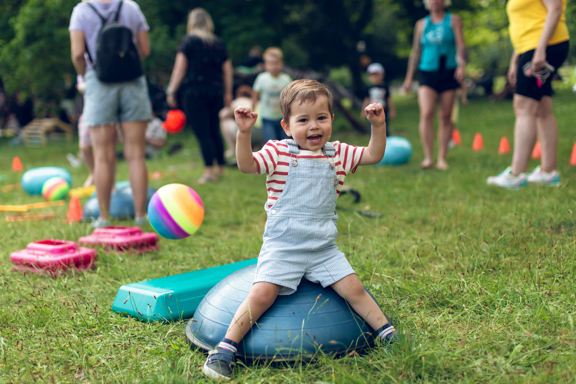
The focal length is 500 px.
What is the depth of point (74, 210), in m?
4.91
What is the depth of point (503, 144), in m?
8.34
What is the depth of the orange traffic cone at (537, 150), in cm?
741.0
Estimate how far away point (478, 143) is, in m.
9.12
